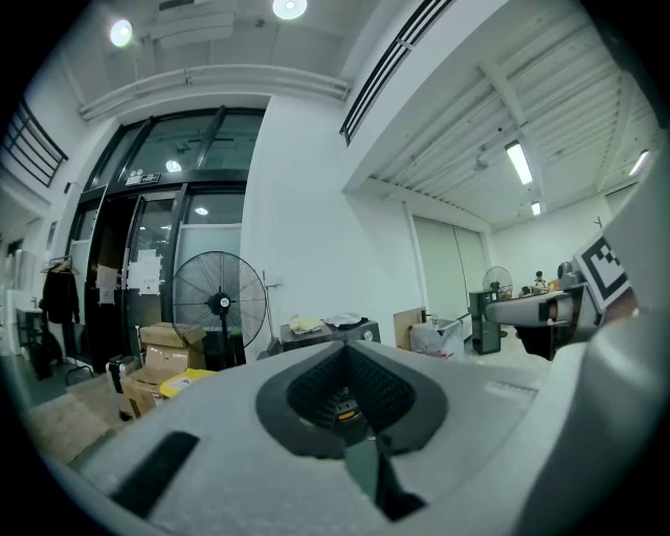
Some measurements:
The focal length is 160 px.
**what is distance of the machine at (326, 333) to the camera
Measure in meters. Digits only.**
0.9

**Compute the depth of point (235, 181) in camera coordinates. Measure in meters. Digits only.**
1.7

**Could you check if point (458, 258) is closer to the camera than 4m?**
yes

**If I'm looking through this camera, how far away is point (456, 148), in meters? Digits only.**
1.4

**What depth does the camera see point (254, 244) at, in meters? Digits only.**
1.4

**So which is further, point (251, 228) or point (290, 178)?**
point (290, 178)

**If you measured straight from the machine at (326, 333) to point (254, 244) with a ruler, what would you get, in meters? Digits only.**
1.1

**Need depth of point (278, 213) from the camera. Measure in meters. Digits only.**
1.6

